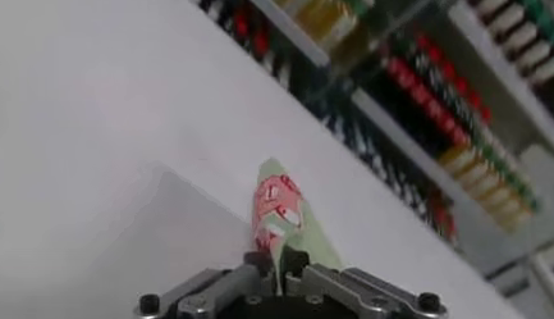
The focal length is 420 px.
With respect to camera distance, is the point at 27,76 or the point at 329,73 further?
the point at 329,73

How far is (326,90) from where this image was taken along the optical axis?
3.952 feet

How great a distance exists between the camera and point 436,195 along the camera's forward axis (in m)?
1.726

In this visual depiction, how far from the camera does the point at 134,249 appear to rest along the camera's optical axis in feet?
0.759

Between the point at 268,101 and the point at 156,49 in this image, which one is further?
the point at 268,101

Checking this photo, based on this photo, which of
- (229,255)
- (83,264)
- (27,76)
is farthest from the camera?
(229,255)

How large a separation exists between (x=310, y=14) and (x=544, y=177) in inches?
47.93

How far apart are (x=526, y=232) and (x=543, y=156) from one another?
1.221 feet

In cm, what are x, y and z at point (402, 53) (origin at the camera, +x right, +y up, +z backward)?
(37.1, 31.7, -126.7)

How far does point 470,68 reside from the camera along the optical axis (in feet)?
5.278

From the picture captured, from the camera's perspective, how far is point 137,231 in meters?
0.240

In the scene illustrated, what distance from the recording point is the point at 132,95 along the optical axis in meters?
0.306

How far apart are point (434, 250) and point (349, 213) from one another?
210 millimetres

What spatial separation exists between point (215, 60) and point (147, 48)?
95 millimetres

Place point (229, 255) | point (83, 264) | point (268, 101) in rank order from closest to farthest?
1. point (83, 264)
2. point (229, 255)
3. point (268, 101)

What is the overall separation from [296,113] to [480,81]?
137.6cm

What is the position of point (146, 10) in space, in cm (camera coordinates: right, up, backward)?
(-12.6, 14.2, -39.2)

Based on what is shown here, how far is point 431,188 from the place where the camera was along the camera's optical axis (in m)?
1.736

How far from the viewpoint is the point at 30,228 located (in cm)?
19.4

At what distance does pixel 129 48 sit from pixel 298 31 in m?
0.910

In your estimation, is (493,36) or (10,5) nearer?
(10,5)

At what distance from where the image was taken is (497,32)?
1.267 metres

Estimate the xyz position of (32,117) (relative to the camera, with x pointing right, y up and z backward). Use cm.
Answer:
(-13.9, 2.4, -22.9)
